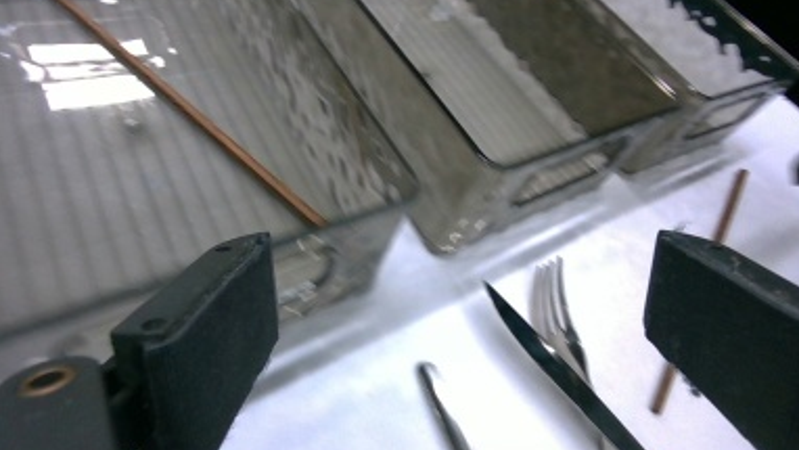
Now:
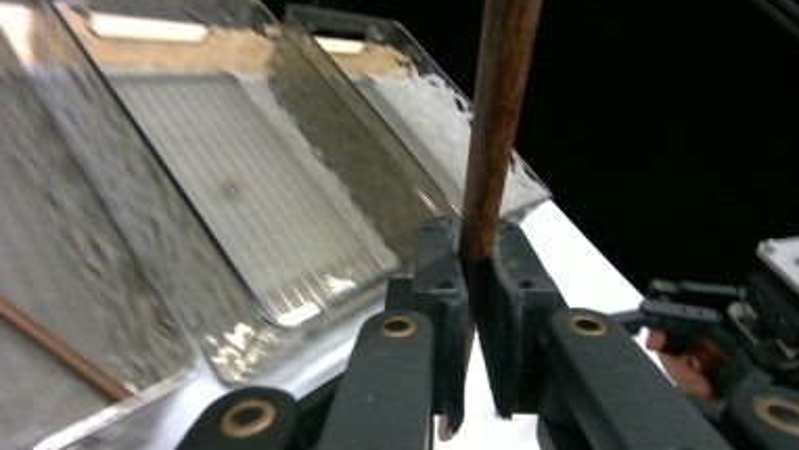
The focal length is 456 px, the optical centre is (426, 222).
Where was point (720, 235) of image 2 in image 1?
out of view
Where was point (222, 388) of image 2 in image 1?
[429, 254]
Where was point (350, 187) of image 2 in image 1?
[540, 75]
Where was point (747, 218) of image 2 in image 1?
out of view
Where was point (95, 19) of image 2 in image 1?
out of view
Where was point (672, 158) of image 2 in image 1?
out of view
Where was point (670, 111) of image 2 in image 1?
out of view
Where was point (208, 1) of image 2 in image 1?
out of view
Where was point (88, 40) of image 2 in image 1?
out of view
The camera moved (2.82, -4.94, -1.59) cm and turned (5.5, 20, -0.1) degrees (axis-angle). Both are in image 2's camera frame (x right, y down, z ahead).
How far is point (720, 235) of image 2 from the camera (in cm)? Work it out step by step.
Match in image 1: out of view, so can't triangulate
Estimated depth ≈ 107.7 cm
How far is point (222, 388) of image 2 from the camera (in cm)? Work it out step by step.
Match in image 1: (429, 254)
Lens distortion: small
Corrected for the turn = (429, 254) rotated by (-5.5, -20, 0.1) degrees = (262, 302)
Disparity in y = 302 - 388 = -86 px
Pixels from centre = 302 - 222 = 80 px
Depth = (focal length * move down - pixels from centre * move ahead) / disparity = (456 * (-4.94) - 80 * (-1.59)) / (-86) = (-2252.64 - (-127.2)) / (-86) = -2125.44 / (-86) = 24.7 cm
